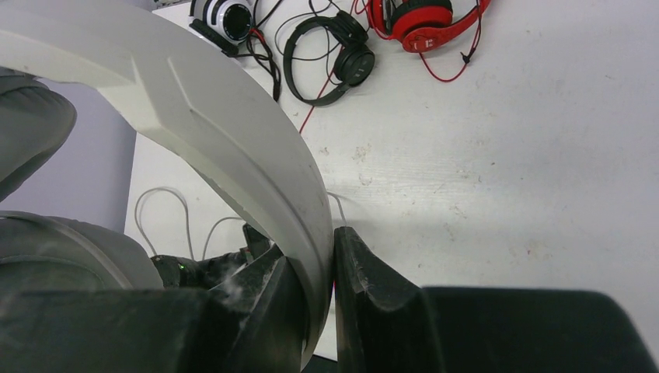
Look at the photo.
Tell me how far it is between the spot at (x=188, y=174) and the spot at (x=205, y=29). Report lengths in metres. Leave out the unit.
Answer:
0.30
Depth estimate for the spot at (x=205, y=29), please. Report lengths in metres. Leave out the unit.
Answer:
0.63
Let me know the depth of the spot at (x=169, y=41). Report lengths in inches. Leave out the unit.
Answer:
3
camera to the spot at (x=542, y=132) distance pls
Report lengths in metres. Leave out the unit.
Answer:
0.46
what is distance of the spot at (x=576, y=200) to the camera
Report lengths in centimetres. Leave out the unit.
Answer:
44
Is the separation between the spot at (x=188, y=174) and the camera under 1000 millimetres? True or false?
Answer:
true
